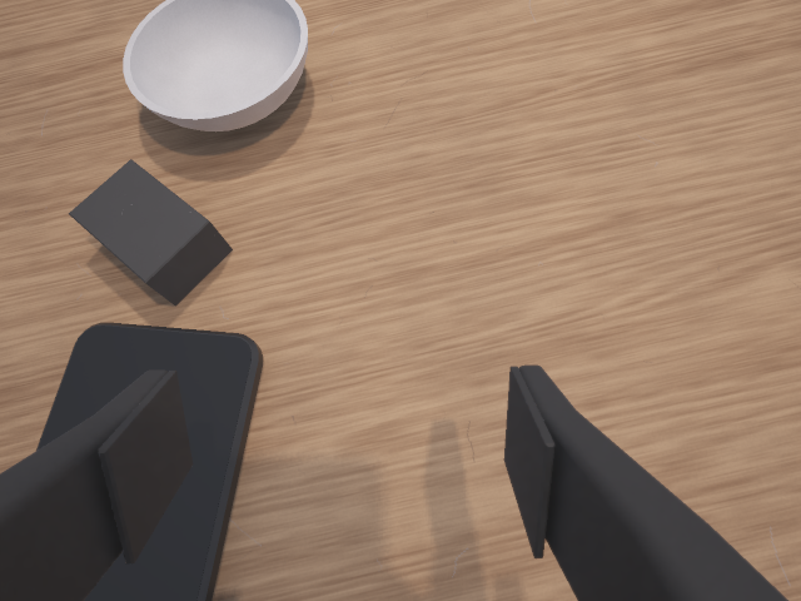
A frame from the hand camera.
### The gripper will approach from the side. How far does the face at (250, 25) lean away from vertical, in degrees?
roughly 40°

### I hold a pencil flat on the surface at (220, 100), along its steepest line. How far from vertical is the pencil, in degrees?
roughly 90°

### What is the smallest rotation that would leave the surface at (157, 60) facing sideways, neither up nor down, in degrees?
roughly 30°

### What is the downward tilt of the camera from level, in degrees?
roughly 67°

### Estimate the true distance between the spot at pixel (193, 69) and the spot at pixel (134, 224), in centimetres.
roughly 9.6 cm

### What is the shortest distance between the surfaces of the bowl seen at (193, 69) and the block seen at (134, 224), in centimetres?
roughly 2.2 cm

